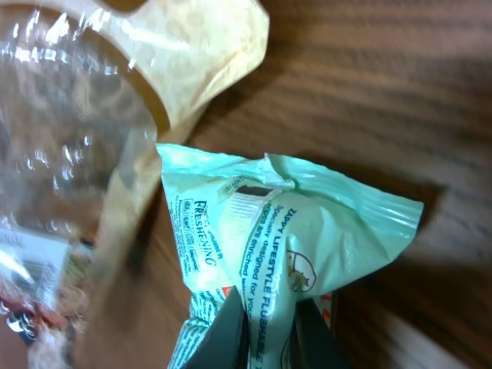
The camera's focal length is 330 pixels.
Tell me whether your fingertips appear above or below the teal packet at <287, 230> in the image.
The fingertips appear below the teal packet at <287, 230> in the image.
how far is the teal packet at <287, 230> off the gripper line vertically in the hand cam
That's 1 inch up, gripper frame.
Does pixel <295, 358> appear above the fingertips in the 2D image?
No.
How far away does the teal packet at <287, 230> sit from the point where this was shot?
I'd estimate 3 inches.
